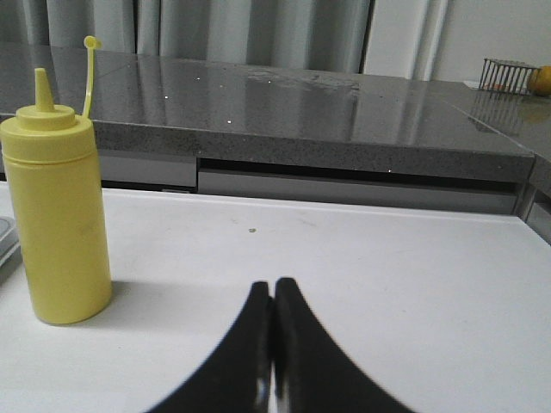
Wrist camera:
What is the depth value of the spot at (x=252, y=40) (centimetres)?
112
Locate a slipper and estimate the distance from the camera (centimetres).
Slipper not found
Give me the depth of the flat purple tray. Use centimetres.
Flat purple tray not visible
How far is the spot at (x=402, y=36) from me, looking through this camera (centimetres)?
109
